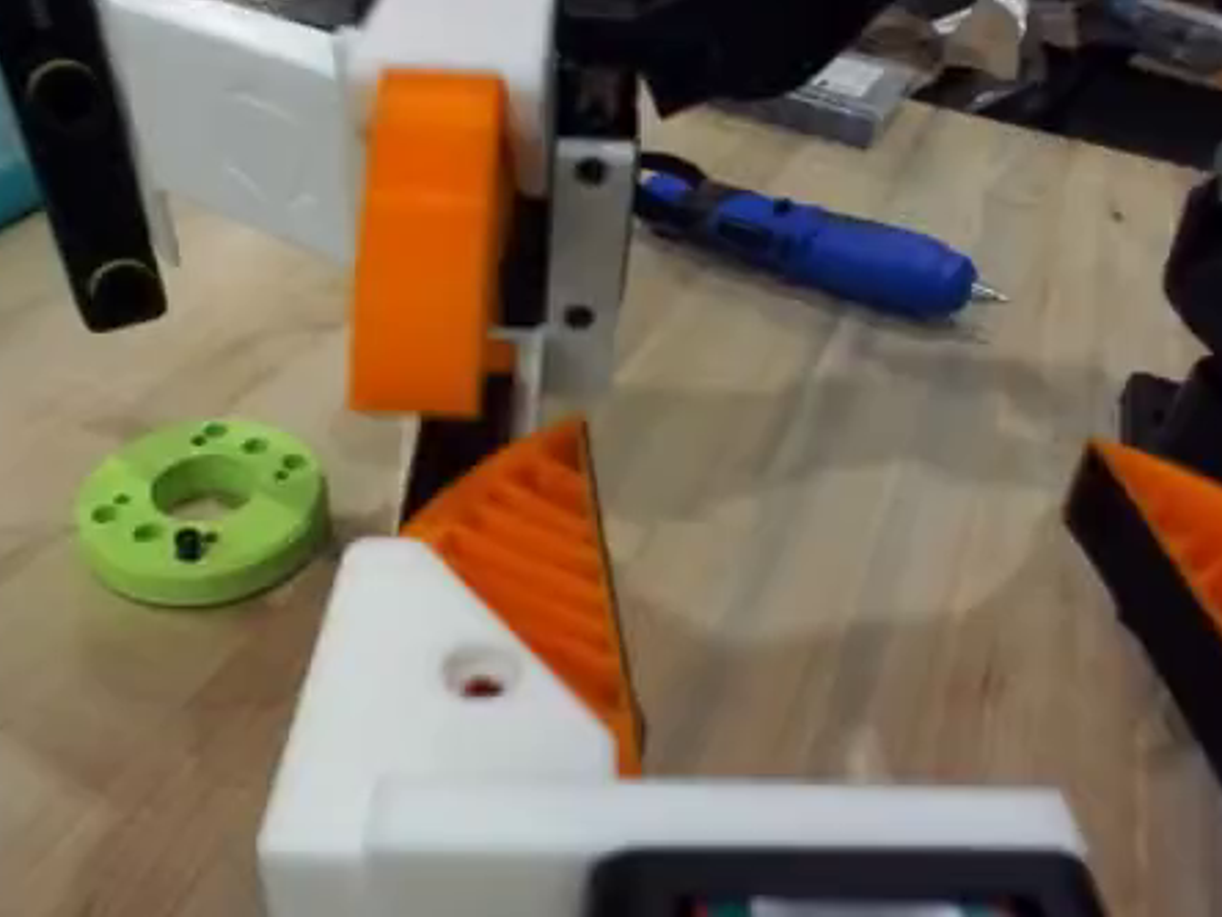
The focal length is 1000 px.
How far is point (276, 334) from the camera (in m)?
0.498
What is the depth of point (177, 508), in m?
0.391
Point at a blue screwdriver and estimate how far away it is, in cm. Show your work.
Location: (884, 268)
Opposite edges: (808, 283), (830, 212)
Size in pixels = √((830 - 808)² + (283 - 212)²) = 74 px
Actual size ≈ 4.2 cm
Distance from the camera = focal length · actual size / size in pixels = 1000 · 4.2 / 74 = 56.8 cm
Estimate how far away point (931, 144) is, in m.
0.811
